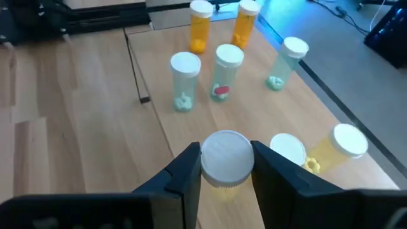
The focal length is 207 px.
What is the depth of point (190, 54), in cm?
18.5
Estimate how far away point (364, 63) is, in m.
2.066
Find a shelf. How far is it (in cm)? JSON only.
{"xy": [160, 121], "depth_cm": 21.3}
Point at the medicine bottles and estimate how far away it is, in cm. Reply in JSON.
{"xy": [185, 81], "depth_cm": 18.4}
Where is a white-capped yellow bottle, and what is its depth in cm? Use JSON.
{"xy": [226, 161], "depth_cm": 9.3}
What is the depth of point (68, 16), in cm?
47.7
